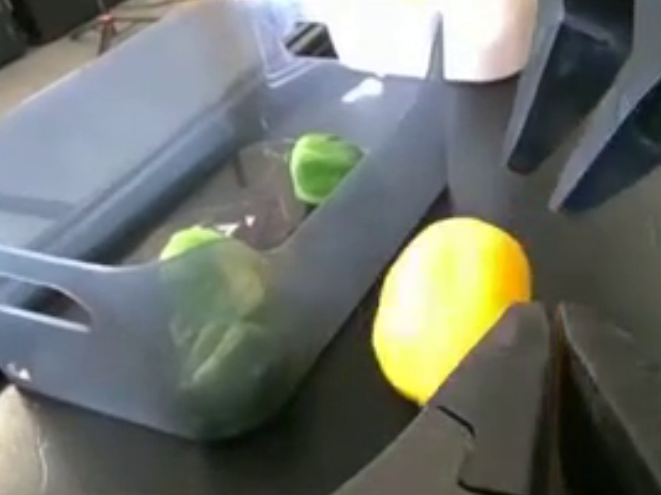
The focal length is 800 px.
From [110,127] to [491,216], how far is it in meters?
0.17

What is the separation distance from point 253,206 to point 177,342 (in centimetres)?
14.7

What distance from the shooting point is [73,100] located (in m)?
0.35

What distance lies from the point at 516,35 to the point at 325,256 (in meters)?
0.21

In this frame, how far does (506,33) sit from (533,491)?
0.40 m

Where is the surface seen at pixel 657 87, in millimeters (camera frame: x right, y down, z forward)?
(93, -45, 215)

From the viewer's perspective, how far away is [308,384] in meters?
0.29

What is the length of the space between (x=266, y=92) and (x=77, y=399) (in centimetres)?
18.9

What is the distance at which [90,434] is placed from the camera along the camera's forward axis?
0.960ft

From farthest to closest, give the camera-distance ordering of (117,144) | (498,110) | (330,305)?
(498,110)
(117,144)
(330,305)

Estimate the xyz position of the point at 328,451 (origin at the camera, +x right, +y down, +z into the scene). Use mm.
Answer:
(0, 64, 260)

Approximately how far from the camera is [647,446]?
0.06m

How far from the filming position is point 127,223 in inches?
15.21

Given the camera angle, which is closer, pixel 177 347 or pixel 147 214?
pixel 177 347

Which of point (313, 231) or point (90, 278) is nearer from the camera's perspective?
point (90, 278)

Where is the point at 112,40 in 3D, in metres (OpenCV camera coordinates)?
(-0.812, -0.794, 3.226)

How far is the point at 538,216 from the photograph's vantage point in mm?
334

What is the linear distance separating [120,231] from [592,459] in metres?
0.33

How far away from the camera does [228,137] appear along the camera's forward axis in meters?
0.43

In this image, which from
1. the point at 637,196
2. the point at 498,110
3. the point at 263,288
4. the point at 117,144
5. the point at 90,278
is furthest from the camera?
the point at 498,110

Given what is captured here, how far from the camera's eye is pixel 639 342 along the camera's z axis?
26.3cm

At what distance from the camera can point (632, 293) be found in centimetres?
28.2
